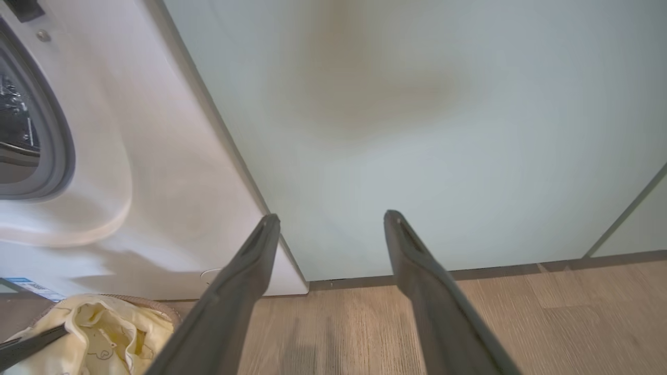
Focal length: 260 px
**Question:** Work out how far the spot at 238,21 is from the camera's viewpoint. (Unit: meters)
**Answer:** Roughly 0.15 m from the viewpoint.

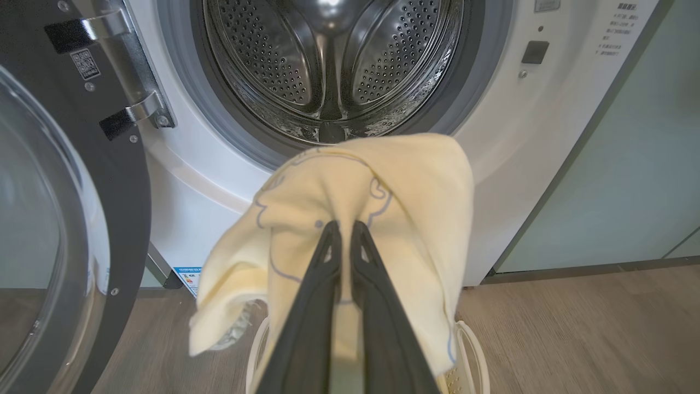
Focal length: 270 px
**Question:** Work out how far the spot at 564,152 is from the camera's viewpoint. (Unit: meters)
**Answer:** Roughly 0.34 m from the viewpoint.

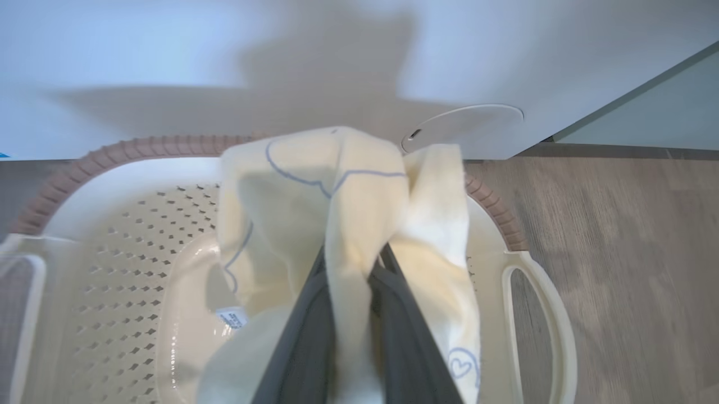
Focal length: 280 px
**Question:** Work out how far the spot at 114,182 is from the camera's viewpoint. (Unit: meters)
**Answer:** Roughly 0.16 m from the viewpoint.

